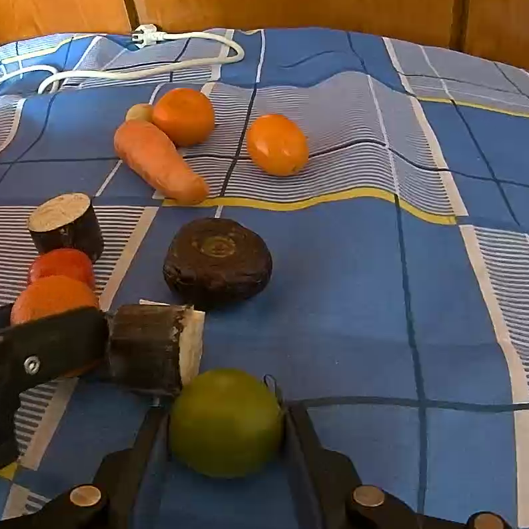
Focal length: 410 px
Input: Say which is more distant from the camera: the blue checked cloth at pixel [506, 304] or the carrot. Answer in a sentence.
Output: The carrot is deeper.
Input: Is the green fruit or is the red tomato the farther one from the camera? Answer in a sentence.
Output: The farther one is the red tomato.
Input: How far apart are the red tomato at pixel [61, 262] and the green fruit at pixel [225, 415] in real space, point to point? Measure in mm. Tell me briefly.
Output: Around 103 mm.
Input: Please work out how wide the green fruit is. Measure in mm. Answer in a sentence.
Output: I'd estimate 31 mm.
